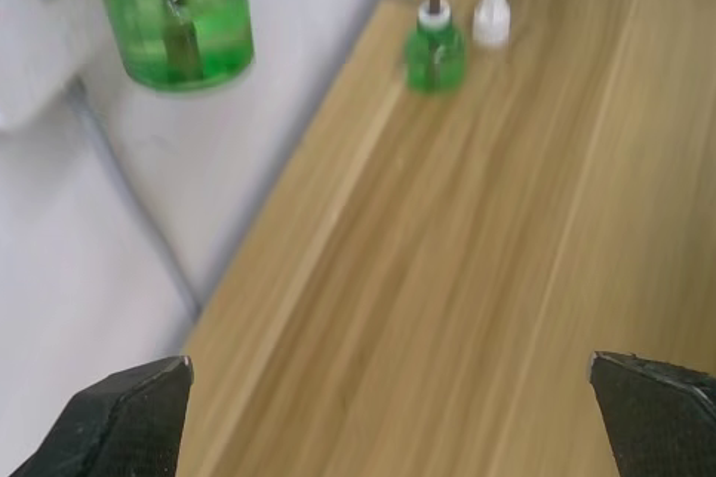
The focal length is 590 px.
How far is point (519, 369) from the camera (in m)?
0.331
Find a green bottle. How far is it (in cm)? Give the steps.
Pixel: (183, 28)
Edges: (114, 30), (251, 30)
Span in pixels = 251 - 114 = 137 px
Actual span ≈ 4.0 cm
Depth = focal length × actual span / span in pixels = 590 × 4.0 / 137 = 17.2 cm
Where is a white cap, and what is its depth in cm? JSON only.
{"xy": [491, 17], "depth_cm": 43.9}
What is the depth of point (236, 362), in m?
0.366
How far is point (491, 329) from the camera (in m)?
0.346
